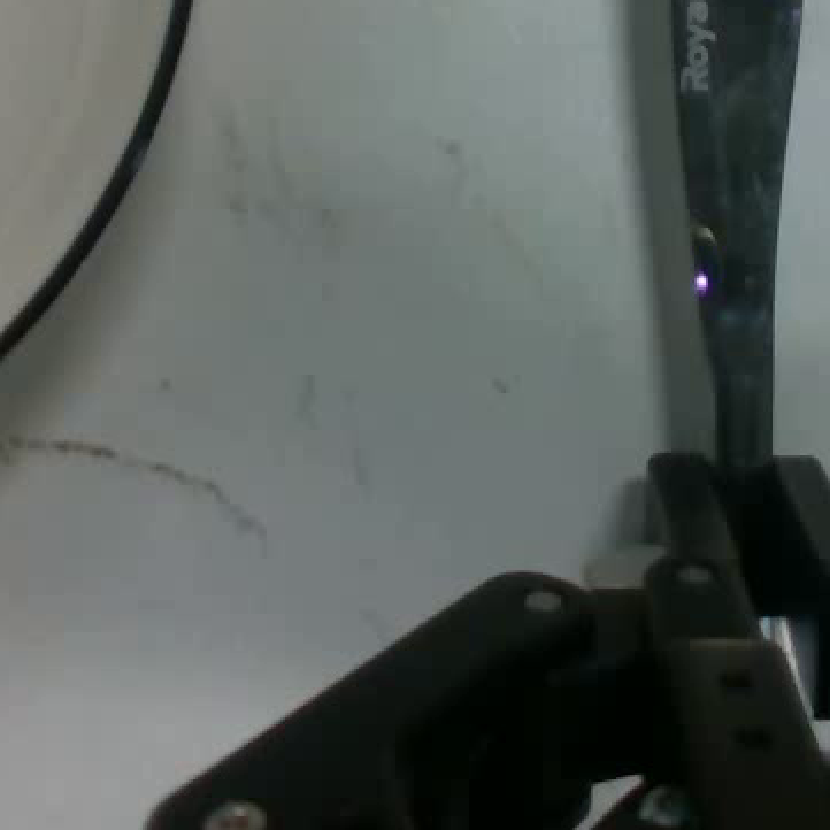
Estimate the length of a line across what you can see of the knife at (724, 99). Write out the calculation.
Actual size ≈ 1.6 cm
Opposite edges: (676, 101), (791, 97)
Apparent size = √((791 - 676)² + (101 - 97)²) = 115 px
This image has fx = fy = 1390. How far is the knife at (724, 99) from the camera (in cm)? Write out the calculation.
Distance = focal length × actual size / apparent size = 1390 × 1.6 / 115 = 19.3 cm
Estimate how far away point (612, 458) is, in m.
0.205
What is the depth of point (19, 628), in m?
0.200
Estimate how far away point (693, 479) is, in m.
0.175
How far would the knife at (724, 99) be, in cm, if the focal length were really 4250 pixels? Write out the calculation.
Distance = focal length × actual size / apparent size = 4250 × 1.6 / 115 = 59.1 cm
